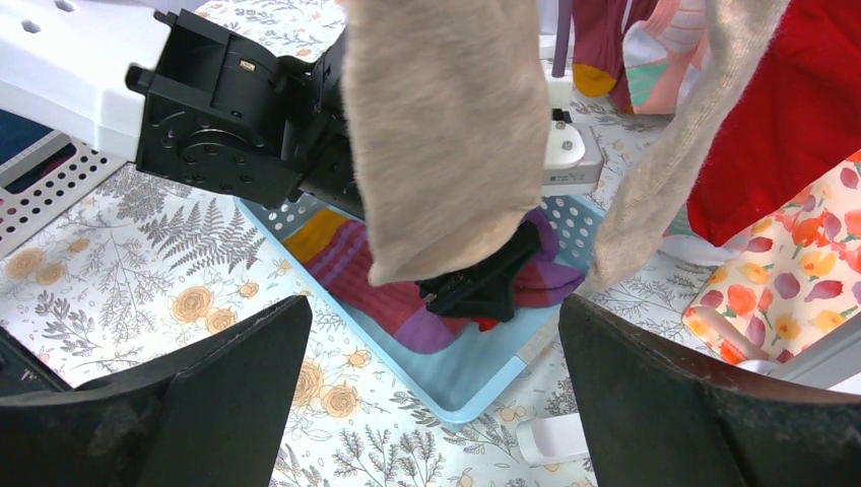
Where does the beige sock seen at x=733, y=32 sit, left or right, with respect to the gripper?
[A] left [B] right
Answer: [B]
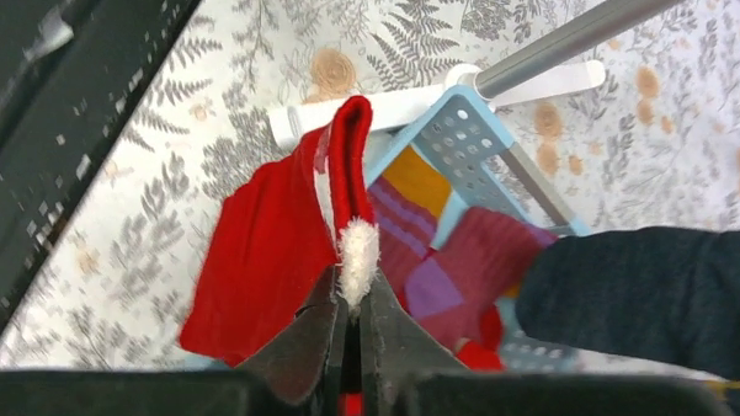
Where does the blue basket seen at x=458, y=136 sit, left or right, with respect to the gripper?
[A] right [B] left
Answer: [A]
